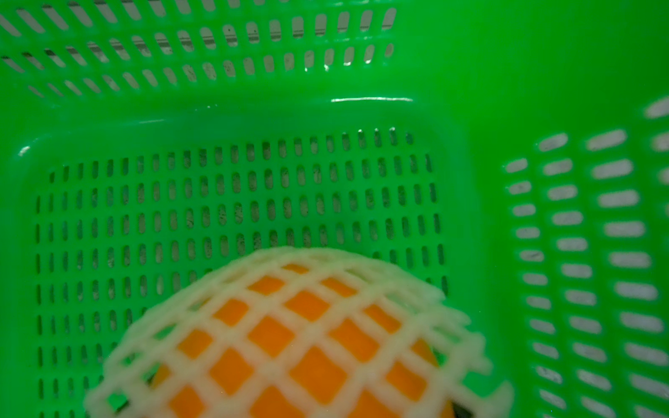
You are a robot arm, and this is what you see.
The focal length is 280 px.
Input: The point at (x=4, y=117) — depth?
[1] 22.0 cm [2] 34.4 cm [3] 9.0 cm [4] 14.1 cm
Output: [3] 9.0 cm
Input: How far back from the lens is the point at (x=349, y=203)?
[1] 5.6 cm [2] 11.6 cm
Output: [2] 11.6 cm
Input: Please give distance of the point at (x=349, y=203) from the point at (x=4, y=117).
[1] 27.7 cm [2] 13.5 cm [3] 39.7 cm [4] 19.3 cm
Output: [2] 13.5 cm
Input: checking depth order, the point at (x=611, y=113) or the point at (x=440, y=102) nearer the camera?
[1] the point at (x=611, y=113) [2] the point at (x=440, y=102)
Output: [1] the point at (x=611, y=113)
